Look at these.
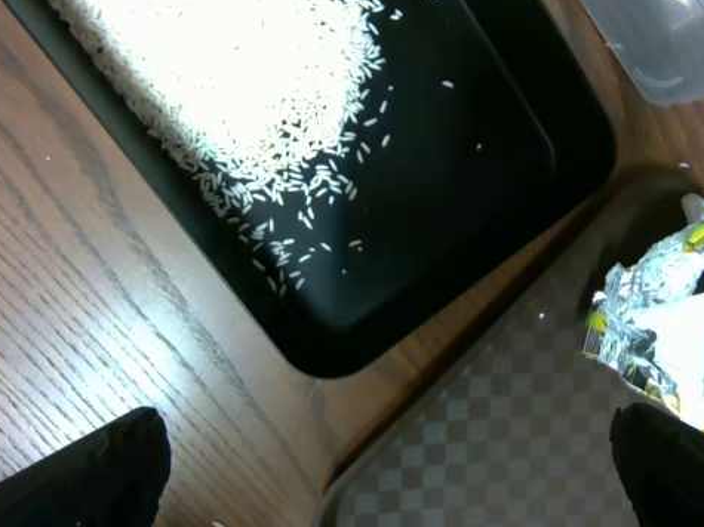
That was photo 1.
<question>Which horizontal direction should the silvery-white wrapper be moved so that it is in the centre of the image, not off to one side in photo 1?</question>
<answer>left</answer>
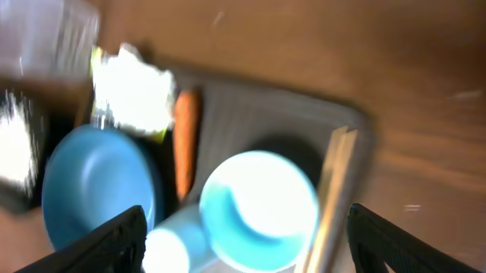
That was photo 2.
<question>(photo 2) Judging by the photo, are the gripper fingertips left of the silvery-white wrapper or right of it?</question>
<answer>right</answer>
